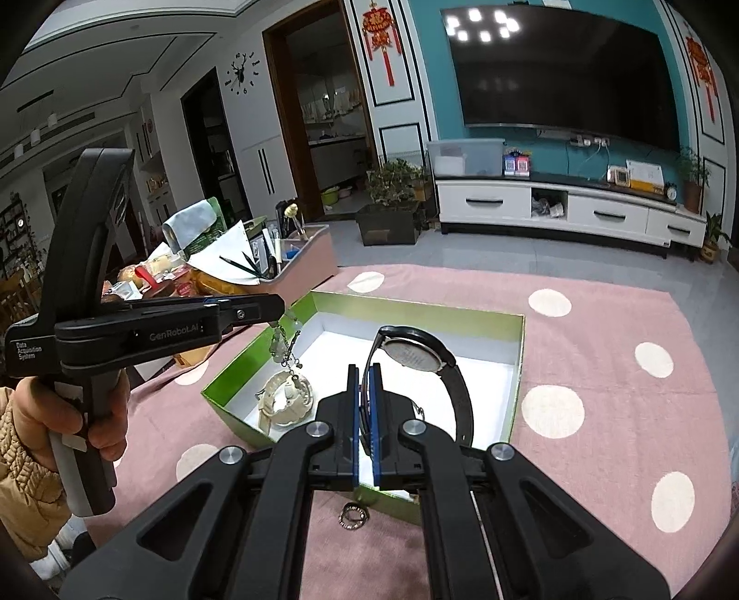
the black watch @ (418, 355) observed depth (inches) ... 5.0
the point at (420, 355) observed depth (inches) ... 5.0
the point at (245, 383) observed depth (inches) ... 11.8
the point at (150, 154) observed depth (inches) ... 106.2
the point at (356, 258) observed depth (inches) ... 70.1
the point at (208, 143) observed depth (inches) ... 124.2
